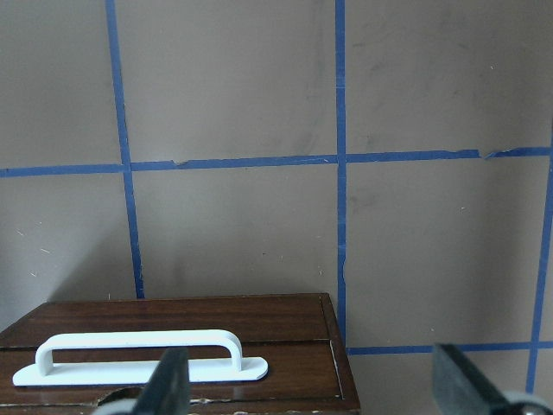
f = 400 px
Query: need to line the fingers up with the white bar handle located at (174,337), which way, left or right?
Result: left
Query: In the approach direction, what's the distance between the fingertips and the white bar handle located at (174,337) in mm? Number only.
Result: 165
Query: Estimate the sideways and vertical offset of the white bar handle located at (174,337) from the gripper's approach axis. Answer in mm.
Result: 99 to the left, 64 down
